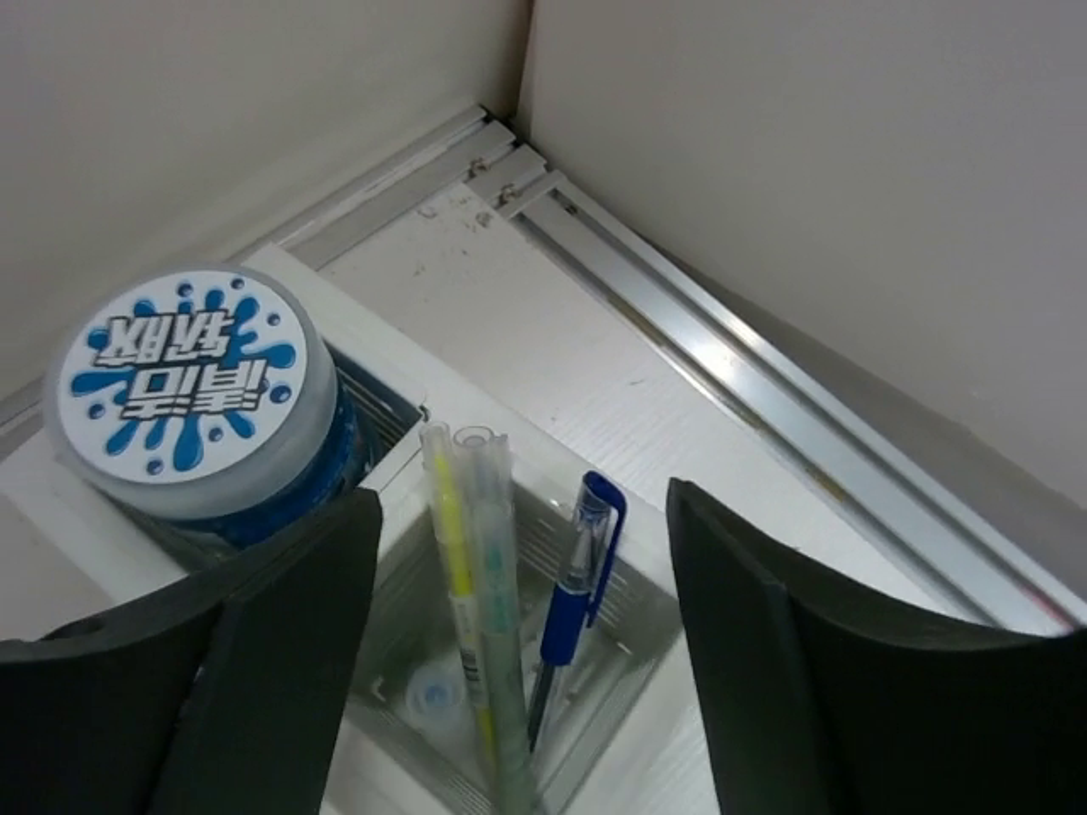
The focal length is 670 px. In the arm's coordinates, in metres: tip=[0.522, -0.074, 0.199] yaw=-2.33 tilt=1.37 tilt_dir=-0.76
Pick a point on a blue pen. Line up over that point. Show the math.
Blue pen: at (586, 569)
Where the gripper would land: (529, 553)
Gap right in the picture ≈ 0.015 m
Gap up in the picture ≈ -0.009 m
Picture right, in the arm's axes = (cos(yaw), sin(yaw)) = (cos(-2.33), sin(-2.33)) = (-0.688, -0.725)
Picture up, in the arm's axes = (-sin(yaw), cos(yaw)) = (0.725, -0.688)
Move = gap right * picture right + gap up * picture up = 0.015 * (-0.688, -0.725) + (-0.009) * (0.725, -0.688) = (-0.017, -0.005) m
Goal = tip + move = (0.522, -0.074) + (-0.017, -0.005) = (0.505, -0.079) m
Length of the move = sqrt((-0.017)^2 + (-0.005)^2) = 0.018 m
Lined up already (within 0.02 m)? 0.018 < 0.02, so yes
